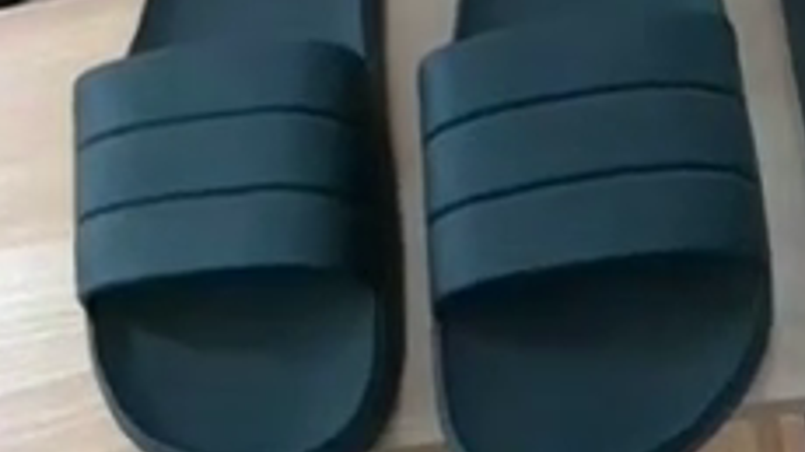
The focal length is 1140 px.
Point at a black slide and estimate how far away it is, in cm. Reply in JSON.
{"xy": [232, 159], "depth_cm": 31.2}
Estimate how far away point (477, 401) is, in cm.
30.6
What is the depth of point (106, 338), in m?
0.332
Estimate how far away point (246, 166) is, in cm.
31.1
